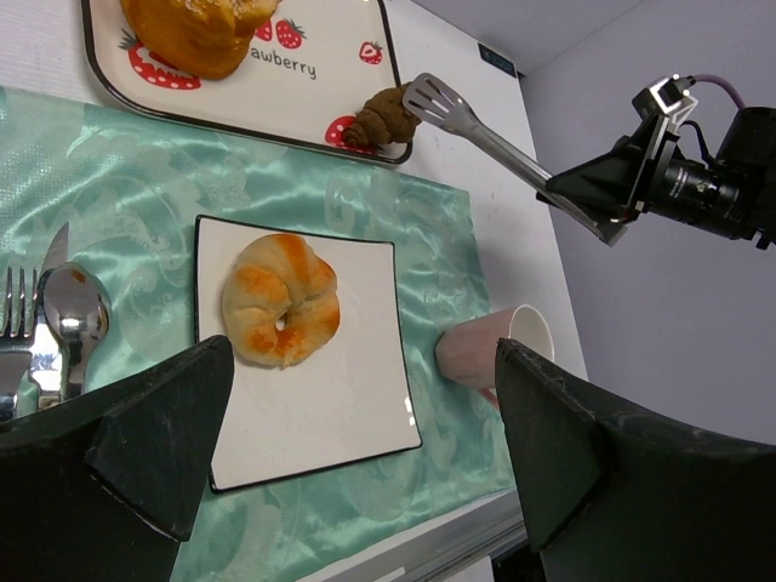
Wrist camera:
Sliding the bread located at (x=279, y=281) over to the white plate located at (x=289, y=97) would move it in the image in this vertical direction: up.
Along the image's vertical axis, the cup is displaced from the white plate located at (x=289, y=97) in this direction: down.
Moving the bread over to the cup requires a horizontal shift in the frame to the right.
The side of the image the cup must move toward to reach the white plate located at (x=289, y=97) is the left.
